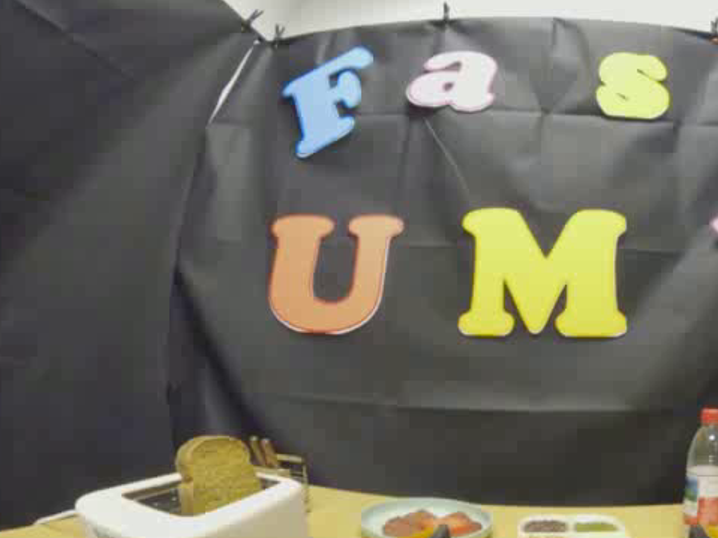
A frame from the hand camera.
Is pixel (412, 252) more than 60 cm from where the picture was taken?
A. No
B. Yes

B. Yes

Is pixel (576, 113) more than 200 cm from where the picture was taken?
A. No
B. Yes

A. No

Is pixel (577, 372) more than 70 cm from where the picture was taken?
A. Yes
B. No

A. Yes

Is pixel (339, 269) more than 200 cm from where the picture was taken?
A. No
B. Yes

A. No

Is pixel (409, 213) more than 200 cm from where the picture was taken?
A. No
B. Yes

A. No

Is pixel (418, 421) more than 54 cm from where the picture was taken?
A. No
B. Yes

B. Yes

